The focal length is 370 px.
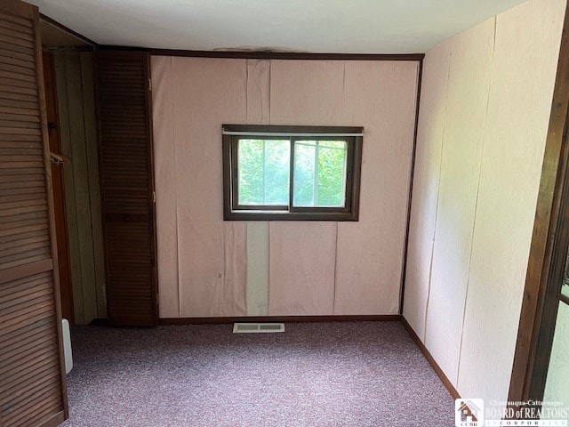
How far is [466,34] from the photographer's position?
6.66ft

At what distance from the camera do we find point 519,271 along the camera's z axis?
156 centimetres

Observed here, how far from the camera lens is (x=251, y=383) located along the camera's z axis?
2225mm

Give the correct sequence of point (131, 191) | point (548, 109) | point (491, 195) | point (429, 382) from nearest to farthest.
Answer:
point (548, 109)
point (491, 195)
point (429, 382)
point (131, 191)

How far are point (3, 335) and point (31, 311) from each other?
142 millimetres

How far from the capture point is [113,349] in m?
2.56

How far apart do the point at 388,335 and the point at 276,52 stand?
2225 millimetres

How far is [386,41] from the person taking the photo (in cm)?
229

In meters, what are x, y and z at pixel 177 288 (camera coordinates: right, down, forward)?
(-0.83, 0.58, 2.87)

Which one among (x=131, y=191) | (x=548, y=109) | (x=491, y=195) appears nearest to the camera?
(x=548, y=109)

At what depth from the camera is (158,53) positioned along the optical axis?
2.56 m

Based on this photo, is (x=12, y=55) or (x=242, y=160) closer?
(x=12, y=55)

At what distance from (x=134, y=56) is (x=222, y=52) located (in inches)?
23.2

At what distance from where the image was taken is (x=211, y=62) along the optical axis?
260cm

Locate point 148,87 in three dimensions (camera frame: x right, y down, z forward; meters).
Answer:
(-0.94, -0.87, 2.54)

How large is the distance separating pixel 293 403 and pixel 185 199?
157 cm

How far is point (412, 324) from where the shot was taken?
2771mm

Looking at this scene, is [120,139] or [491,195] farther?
[120,139]

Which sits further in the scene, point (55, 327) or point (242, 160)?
point (242, 160)

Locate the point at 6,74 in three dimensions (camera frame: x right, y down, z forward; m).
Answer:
(-1.16, -0.58, 1.54)

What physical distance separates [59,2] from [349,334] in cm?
267

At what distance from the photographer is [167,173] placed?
2709mm

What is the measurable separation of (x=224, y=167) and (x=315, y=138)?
0.71 m
